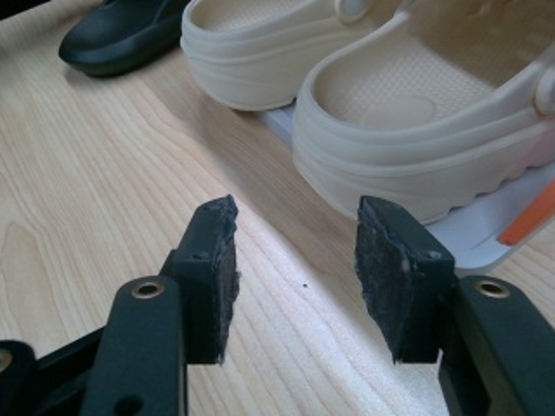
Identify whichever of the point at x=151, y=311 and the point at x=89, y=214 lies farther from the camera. point at x=89, y=214
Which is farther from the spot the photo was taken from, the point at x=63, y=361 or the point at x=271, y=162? point at x=271, y=162
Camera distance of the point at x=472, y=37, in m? 0.214
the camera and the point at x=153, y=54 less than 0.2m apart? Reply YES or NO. NO
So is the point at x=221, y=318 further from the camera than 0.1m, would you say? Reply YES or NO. NO
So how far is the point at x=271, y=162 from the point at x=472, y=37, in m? 0.134
